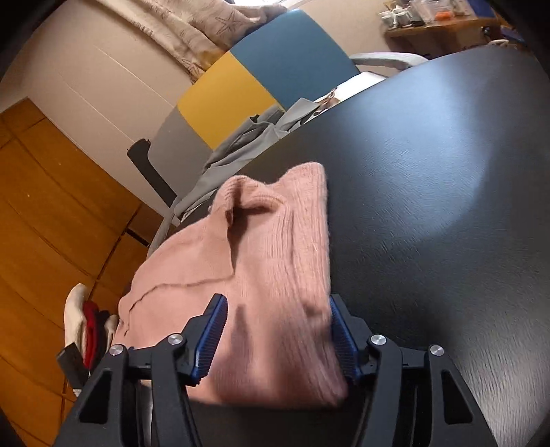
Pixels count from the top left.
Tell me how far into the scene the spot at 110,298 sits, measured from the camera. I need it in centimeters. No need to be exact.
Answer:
About 96 cm
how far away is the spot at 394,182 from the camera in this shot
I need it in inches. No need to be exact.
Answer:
About 6 in
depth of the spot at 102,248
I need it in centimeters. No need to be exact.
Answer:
About 105 cm
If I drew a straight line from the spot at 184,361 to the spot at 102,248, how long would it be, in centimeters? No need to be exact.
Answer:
About 148 cm
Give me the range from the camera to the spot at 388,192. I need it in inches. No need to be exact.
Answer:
About 6 in
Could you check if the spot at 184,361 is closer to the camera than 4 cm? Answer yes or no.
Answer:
No
